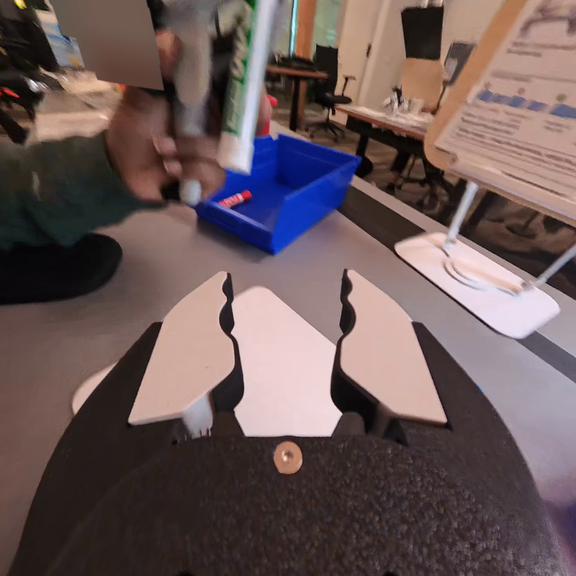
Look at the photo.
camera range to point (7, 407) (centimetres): 20.7
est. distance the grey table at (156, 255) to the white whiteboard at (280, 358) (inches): 10.0
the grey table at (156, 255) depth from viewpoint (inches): 14.5
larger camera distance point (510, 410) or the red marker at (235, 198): red marker at (235, 198)
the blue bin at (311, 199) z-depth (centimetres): 40.0
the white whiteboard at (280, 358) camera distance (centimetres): 26.7
